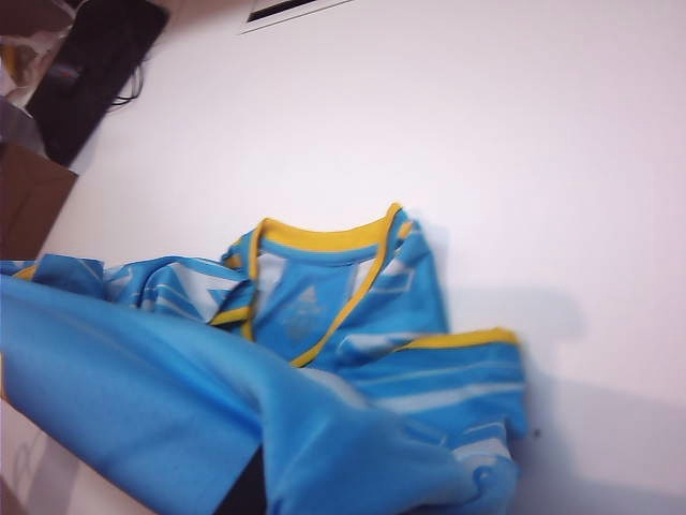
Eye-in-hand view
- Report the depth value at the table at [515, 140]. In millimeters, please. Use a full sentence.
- Seen from the camera, the table at [515, 140] lies at a depth of 305 millimeters.
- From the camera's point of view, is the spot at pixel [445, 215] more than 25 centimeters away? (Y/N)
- Y
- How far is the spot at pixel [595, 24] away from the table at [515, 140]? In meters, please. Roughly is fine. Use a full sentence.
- The table at [515, 140] lies at a distance from the spot at pixel [595, 24] of about 0.09 meters.
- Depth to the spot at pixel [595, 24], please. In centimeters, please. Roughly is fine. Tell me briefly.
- The depth of the spot at pixel [595, 24] is 30 centimeters.
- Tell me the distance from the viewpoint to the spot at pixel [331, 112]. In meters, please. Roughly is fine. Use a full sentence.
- The spot at pixel [331, 112] appears at a camera distance of 0.42 meters.
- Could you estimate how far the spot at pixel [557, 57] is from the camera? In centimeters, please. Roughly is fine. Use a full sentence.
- The estimated depth of the spot at pixel [557, 57] from the camera is 31 centimeters.
